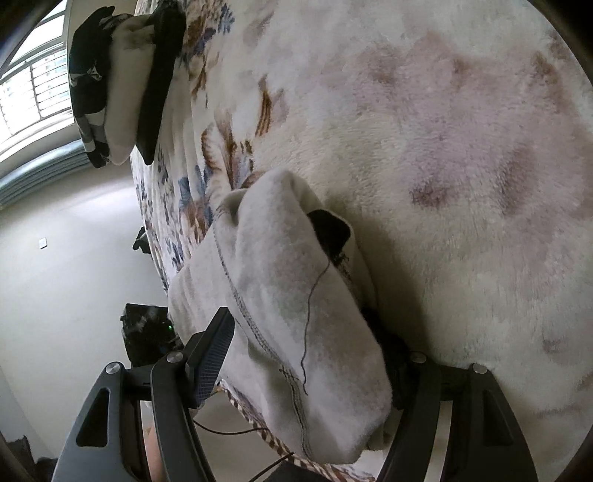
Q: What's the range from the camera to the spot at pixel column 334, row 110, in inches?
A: 3.5
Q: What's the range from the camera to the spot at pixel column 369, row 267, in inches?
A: 4.0
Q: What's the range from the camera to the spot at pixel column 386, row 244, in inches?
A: 3.6
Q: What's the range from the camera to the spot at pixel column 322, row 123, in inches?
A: 3.8
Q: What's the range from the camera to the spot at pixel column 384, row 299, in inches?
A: 3.9
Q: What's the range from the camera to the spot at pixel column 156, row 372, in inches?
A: 2.5
